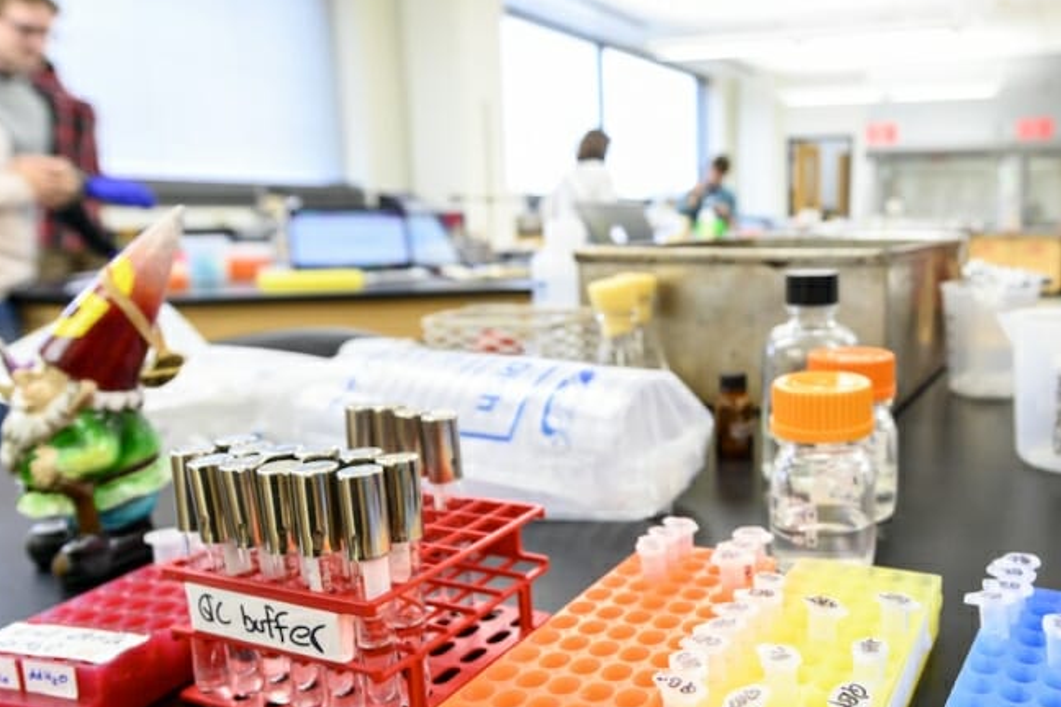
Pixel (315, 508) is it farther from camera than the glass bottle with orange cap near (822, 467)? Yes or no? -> No
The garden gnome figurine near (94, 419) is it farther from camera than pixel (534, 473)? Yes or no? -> No
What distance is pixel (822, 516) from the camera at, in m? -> 0.64 m
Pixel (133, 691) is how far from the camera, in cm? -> 48 cm
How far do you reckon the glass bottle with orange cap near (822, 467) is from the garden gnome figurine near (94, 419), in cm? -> 38 cm
